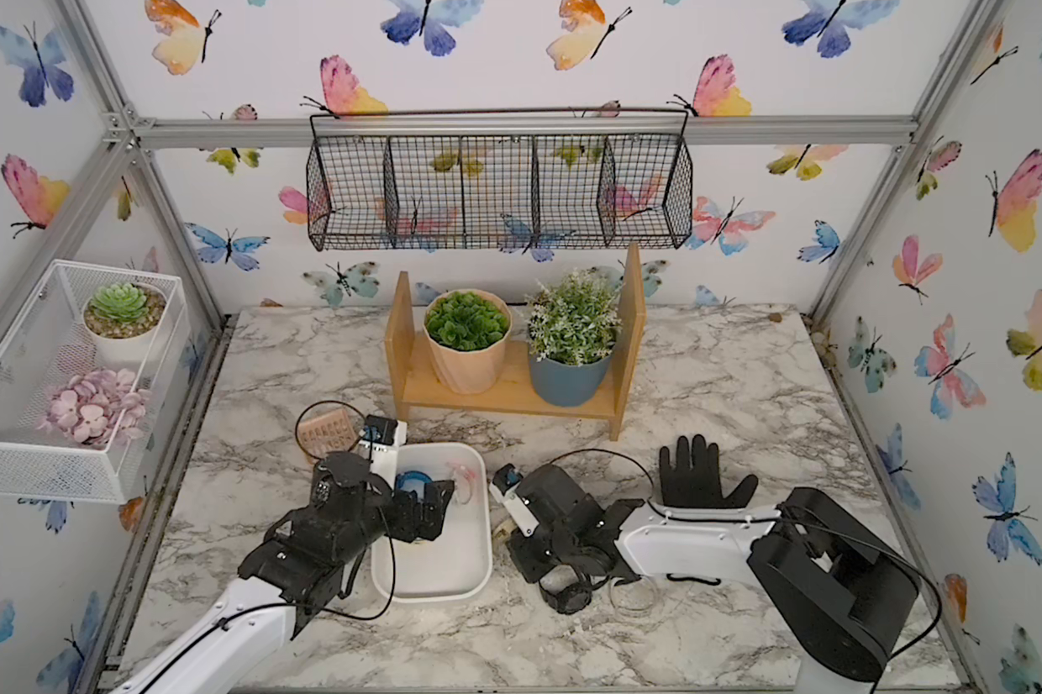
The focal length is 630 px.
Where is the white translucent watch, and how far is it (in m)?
(632, 599), 0.890 m
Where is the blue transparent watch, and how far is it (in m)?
(407, 481), 0.992 m
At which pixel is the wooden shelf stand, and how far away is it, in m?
(413, 390), 1.024 m
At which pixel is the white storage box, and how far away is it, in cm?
(455, 565), 94.2 cm
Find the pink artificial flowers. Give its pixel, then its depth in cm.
(93, 407), 63.1 cm
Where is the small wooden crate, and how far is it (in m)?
(334, 432), 1.058 m
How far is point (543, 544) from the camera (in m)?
0.80
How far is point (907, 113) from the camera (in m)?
0.95
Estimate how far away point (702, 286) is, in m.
1.24
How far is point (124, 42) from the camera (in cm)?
87.1
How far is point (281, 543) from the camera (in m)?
0.65
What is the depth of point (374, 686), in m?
0.82
